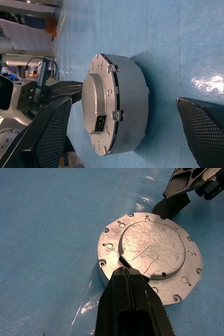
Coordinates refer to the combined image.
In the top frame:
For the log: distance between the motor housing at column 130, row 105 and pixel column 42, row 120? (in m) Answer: 0.066 m.
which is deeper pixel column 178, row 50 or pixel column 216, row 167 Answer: Pixel column 178, row 50.
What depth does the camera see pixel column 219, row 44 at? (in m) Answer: 0.091 m.
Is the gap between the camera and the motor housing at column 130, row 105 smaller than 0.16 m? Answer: Yep.
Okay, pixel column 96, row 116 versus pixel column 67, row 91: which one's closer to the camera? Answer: Pixel column 96, row 116.
